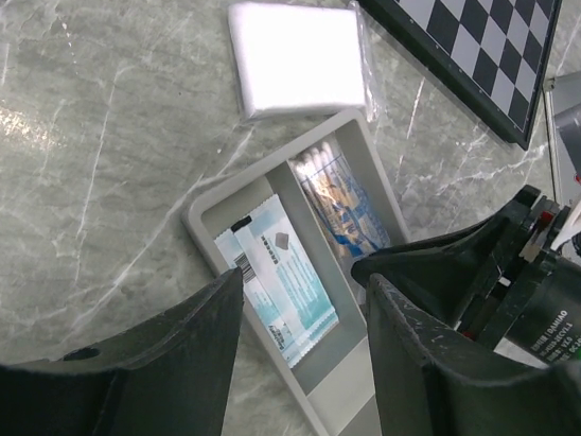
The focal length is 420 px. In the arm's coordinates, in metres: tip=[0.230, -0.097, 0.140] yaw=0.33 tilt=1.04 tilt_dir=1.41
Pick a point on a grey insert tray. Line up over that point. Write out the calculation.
Grey insert tray: pixel (339, 416)
Where the gripper would land: (177, 254)
Gap right in the image ≈ 0.134 m
Gap up in the image ≈ -0.138 m
Image right, in the arm's axes = (cos(yaw), sin(yaw)) = (cos(0.33), sin(0.33)) = (0.946, 0.324)
Image up, in the arm's axes = (-sin(yaw), cos(yaw)) = (-0.324, 0.946)
Move = gap right × image right + gap up × image up = 0.134 × (0.946, 0.324) + (-0.138) × (-0.324, 0.946) = (0.171, -0.087) m
Goal = tip + move = (0.230, -0.097) + (0.171, -0.087) = (0.401, -0.184) m
Length of the move = √(0.171² + (-0.087)²) = 0.192 m
Already lined up (within 0.02 m)? 0.192 ≥ 0.02, so no
